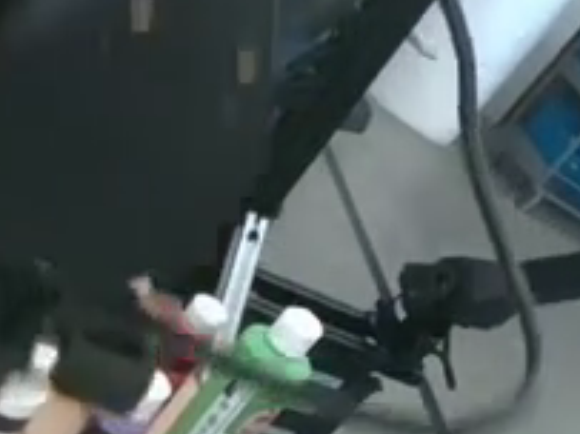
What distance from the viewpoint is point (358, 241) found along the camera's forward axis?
3.399 metres

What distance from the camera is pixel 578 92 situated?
4919mm

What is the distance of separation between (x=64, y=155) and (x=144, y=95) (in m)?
0.020

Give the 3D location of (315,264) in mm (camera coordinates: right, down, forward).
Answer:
(91, 156, 3038)

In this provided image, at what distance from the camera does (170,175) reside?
20.4 centimetres

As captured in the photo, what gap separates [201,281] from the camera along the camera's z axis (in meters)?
0.820

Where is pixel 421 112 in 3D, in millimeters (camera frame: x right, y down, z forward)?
(664, -513, 4662)

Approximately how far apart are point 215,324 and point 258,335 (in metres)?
0.075

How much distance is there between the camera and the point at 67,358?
0.965 feet

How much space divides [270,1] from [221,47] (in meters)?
0.014

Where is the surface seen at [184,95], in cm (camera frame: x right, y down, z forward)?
(-2.0, -2.4, 19.6)

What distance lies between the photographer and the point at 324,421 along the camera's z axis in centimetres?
95.2

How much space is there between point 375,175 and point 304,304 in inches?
125.89

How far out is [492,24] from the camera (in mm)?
4256

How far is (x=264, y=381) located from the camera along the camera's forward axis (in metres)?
0.572

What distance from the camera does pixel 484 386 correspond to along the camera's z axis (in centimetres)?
305.6
